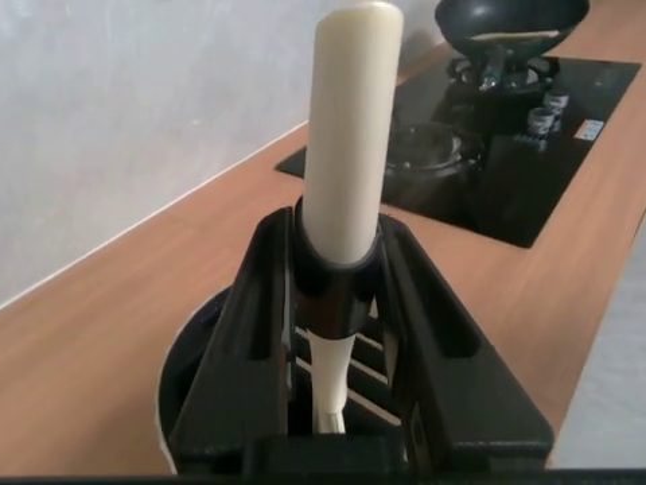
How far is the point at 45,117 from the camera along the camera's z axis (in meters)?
0.504

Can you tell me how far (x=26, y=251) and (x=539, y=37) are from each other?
926 mm

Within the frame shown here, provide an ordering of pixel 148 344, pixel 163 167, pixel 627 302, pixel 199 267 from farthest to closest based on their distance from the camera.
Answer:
pixel 627 302, pixel 163 167, pixel 199 267, pixel 148 344

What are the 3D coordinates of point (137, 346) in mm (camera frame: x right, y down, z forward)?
(-197, 111, 451)

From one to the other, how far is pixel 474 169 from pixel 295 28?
0.421m

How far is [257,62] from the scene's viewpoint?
0.760m

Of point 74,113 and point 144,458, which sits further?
point 74,113

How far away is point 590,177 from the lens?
0.636m

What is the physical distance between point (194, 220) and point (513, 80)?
63.9cm

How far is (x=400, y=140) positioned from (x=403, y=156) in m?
0.041

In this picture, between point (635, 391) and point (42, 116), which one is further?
point (635, 391)

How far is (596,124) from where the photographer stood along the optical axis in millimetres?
742

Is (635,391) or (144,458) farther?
(635,391)

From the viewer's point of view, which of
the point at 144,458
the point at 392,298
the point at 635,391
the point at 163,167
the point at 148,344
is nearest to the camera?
the point at 392,298

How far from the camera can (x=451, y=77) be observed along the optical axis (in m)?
0.942

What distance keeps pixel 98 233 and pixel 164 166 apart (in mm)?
142

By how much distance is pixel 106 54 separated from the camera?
0.541 meters

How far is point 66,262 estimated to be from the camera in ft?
1.902

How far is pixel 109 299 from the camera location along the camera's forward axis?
515mm

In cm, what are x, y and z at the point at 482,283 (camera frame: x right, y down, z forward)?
(17.7, 4.6, 49.8)

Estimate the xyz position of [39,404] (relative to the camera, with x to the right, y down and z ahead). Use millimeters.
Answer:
(-272, 156, 400)

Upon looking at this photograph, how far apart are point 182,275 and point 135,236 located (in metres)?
0.136

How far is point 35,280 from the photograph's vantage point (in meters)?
0.553
